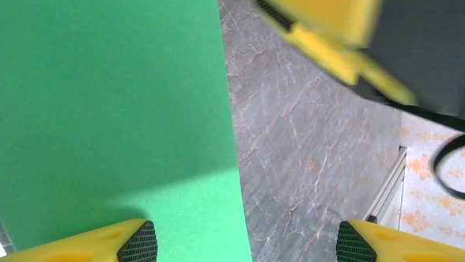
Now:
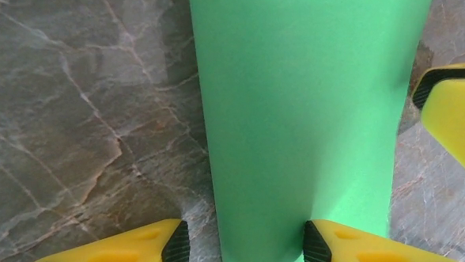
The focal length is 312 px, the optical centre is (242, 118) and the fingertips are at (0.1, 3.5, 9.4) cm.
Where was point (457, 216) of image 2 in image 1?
[295, 175]
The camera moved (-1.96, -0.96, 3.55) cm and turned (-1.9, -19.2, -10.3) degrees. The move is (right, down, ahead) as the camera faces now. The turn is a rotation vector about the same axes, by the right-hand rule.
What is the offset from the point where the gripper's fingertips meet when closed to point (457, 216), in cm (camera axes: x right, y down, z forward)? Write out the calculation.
Same point in image 1: (295, 175)
Lens distortion: small
Without the rotation = (295, 175) rotated by (1.9, 19.2, 10.3) degrees = (400, 190)
Shift in x = 400 - 457 = -57 px
Pixels from centre = 400 - 242 = 158 px
Depth = (focal length * move right - pixels from centre * move ahead) / shift = (312 * (-1.96) - 158 * 3.55) / (-57) = (-611.52 - 560.9) / (-57) = -1172.42 / (-57) = 20.6 cm
Right of the camera ≈ 14.4 cm
Down from the camera ≈ 6.5 cm
Offset = (right, down, depth) - fingertips = (14.4, 6.5, 20.6) - (0.1, 3.5, 9.4) = (14.3, 3.0, 11.2) cm
Between the fingers? no
